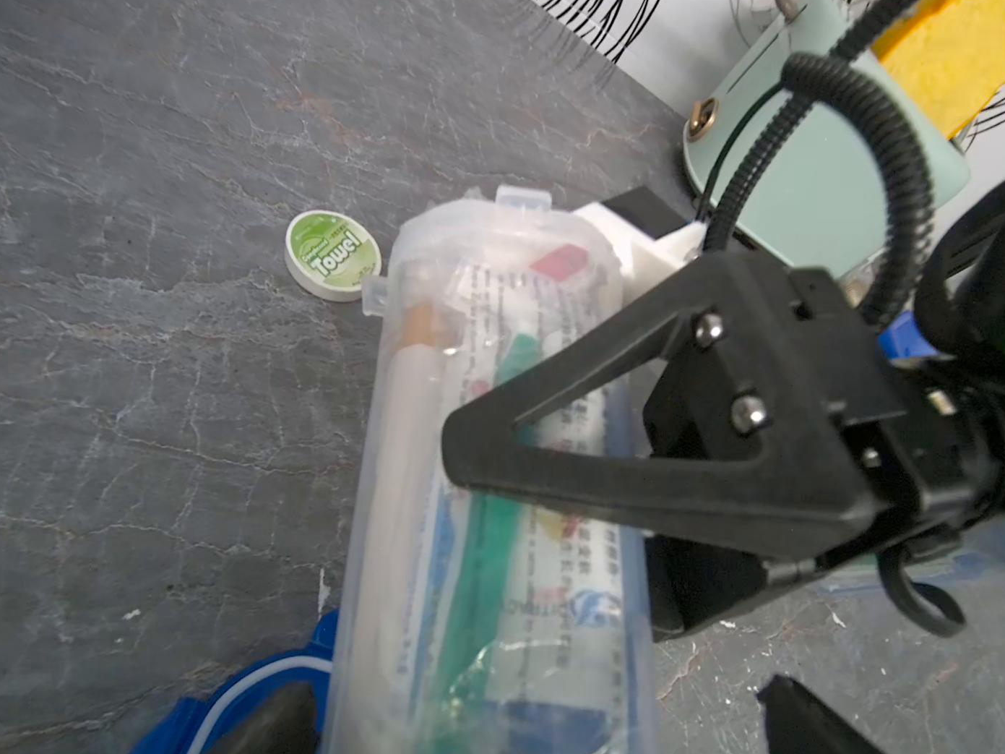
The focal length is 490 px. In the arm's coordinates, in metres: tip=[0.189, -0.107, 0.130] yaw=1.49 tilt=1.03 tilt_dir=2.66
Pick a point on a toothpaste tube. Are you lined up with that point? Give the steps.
Toothpaste tube: pixel (561, 586)
Spot straight below the gripper: (535, 693)
Offset right in the picture ≈ 0.001 m
Offset up in the picture ≈ 0.018 m
Picture right, in the arm's axes = (cos(yaw), sin(yaw)) = (cos(1.49), sin(1.49)) = (0.081, 0.997)
Picture up, in the arm's axes = (-sin(yaw), cos(yaw)) = (-0.997, 0.081)
Move = offset right * picture right + offset up * picture up = 0.001 * (0.081, 0.997) + 0.018 * (-0.997, 0.081) = (-0.018, 0.002) m
Goal = tip + move = (0.189, -0.107) + (-0.018, 0.002) = (0.171, -0.105) m
Length of the move = sqrt((-0.018)^2 + 0.002^2) = 0.018 m
Lined up (within 0.02 m)? 0.018 < 0.02, so yes
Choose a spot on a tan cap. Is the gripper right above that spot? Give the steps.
Tan cap: pixel (425, 324)
Spot straight below the gripper: (535, 693)
Offset right in the picture ≈ -0.026 m
Offset up in the picture ≈ 0.079 m
Picture right, in the arm's axes = (cos(yaw), sin(yaw)) = (cos(1.49), sin(1.49)) = (0.081, 0.997)
Picture up, in the arm's axes = (-sin(yaw), cos(yaw)) = (-0.997, 0.081)
Move = offset right * picture right + offset up * picture up = -0.026 * (0.081, 0.997) + 0.079 * (-0.997, 0.081) = (-0.081, -0.020) m
Goal = tip + move = (0.189, -0.107) + (-0.081, -0.020) = (0.108, -0.127) m
Length of the move = sqrt((-0.081)^2 + (-0.020)^2) = 0.083 m
Lined up (within 0.02 m)? 0.083 >= 0.02, so no
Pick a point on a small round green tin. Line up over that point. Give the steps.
Small round green tin: pixel (333, 255)
Spot straight below the gripper: (535, 693)
Offset right in the picture ≈ -0.042 m
Offset up in the picture ≈ 0.181 m
Picture right, in the arm's axes = (cos(yaw), sin(yaw)) = (cos(1.49), sin(1.49)) = (0.081, 0.997)
Picture up, in the arm's axes = (-sin(yaw), cos(yaw)) = (-0.997, 0.081)
Move = offset right * picture right + offset up * picture up = -0.042 * (0.081, 0.997) + 0.181 * (-0.997, 0.081) = (-0.184, -0.027) m
Goal = tip + move = (0.189, -0.107) + (-0.184, -0.027) = (0.005, -0.134) m
Length of the move = sqrt((-0.184)^2 + (-0.027)^2) = 0.186 m
Lined up before moving (within 0.02 m)? 0.186 >= 0.02, so no
